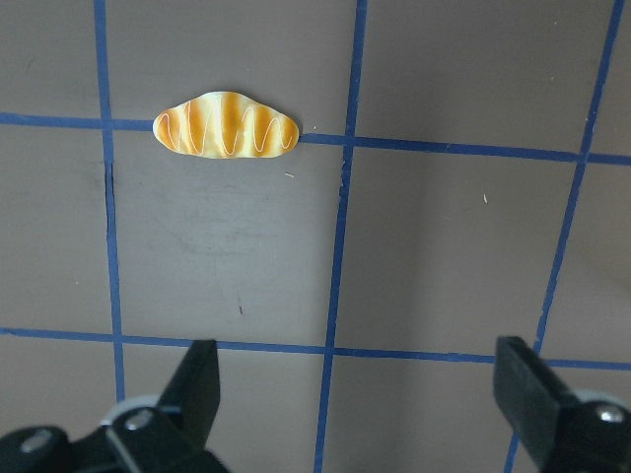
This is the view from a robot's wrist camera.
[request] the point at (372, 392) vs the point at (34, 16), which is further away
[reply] point at (372, 392)
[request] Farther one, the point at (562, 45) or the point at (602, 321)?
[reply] point at (602, 321)
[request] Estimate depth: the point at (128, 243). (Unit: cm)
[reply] 48.7
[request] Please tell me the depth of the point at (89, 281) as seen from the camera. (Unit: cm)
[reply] 49.9
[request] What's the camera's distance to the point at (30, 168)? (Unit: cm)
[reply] 46.1
